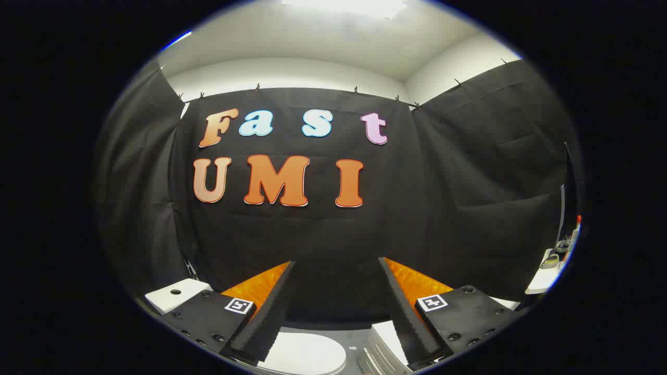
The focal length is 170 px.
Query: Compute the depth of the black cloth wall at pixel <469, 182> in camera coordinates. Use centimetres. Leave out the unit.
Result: 88.3
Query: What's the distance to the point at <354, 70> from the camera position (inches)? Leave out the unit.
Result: 63.3
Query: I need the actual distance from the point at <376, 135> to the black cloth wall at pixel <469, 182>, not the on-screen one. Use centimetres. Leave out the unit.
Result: 78.0
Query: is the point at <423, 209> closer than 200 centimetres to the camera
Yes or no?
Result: yes
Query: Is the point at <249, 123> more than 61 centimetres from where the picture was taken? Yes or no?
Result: yes
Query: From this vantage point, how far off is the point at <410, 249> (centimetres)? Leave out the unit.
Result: 106.1
